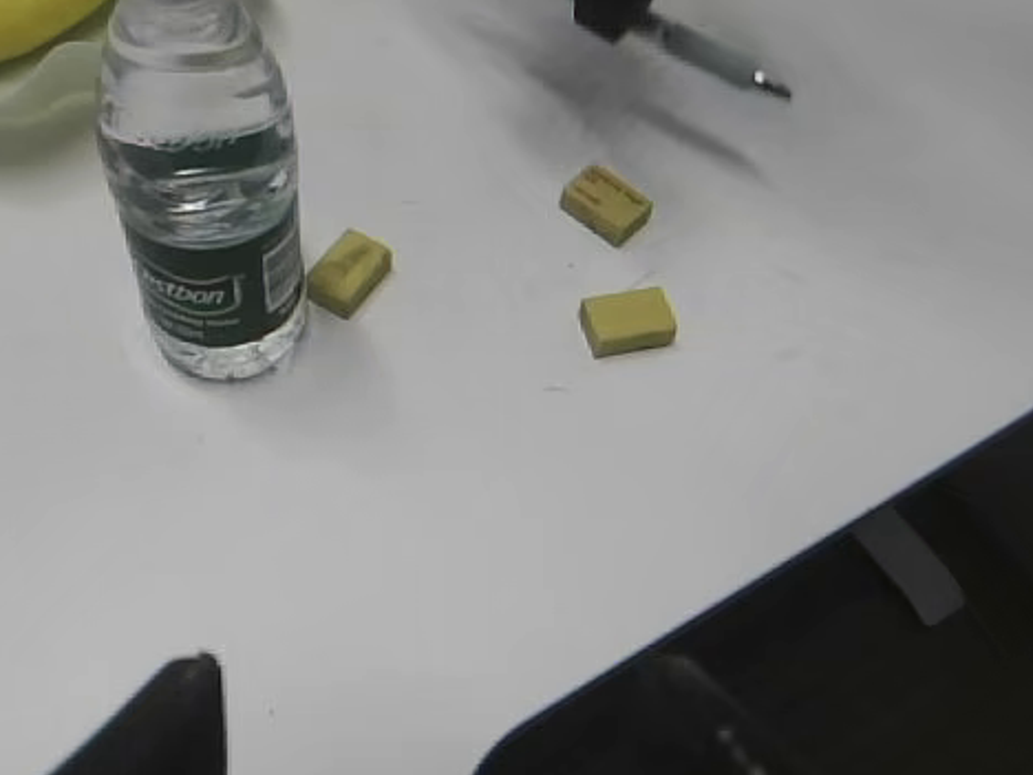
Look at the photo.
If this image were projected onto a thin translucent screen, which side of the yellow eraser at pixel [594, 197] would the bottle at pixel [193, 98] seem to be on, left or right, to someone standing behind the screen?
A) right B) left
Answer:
A
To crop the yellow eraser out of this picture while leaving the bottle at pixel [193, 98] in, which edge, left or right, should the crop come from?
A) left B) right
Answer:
B
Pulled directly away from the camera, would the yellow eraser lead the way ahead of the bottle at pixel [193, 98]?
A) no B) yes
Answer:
B
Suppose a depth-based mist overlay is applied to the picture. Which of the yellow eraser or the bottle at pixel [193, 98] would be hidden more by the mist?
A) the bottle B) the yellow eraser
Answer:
B
